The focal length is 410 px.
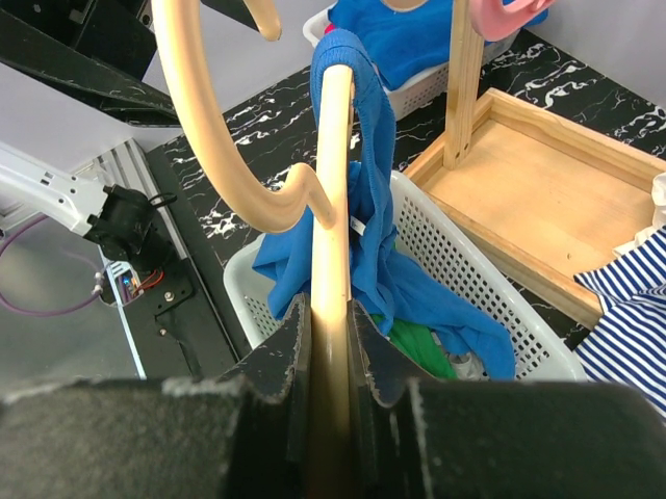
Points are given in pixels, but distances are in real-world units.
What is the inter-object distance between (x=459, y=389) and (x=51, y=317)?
0.775 metres

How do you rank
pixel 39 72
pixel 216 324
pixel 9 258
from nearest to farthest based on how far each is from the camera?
pixel 39 72 → pixel 216 324 → pixel 9 258

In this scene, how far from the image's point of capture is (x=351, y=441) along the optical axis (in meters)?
0.100

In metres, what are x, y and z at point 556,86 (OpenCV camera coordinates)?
(0.372, -0.284, 0.684)

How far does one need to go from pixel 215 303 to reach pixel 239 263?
0.446ft

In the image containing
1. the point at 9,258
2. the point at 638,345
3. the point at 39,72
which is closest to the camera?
the point at 39,72

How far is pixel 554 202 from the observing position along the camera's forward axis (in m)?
0.576

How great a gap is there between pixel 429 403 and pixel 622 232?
2.048 ft

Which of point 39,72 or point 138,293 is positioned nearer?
point 39,72

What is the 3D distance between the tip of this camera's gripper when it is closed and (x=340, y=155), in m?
0.059

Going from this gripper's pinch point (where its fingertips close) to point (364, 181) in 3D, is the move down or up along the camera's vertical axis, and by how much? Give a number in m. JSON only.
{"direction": "up", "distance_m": 0.065}

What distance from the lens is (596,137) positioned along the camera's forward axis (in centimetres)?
56.4

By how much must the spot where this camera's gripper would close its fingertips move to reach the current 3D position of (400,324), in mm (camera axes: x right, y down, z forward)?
(68, 55, 280)

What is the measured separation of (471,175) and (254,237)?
351 mm

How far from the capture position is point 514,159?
622 millimetres

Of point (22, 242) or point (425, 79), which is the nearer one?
point (425, 79)

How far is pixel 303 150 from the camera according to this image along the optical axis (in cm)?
71.8

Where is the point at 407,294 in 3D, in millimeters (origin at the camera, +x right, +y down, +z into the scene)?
(73, 42, 421)

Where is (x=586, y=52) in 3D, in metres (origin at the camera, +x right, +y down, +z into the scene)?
(0.424, -0.343, 0.685)

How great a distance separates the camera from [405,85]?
600 millimetres

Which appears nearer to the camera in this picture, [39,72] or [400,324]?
[39,72]

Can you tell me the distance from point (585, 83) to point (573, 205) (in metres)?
0.257

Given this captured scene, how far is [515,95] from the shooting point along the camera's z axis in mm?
692

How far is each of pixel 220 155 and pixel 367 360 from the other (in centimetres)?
5.2

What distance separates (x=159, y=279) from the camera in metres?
0.627

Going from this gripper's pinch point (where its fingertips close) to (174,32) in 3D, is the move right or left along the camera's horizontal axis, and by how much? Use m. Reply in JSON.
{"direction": "left", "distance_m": 0.025}

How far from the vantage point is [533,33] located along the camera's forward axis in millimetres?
755
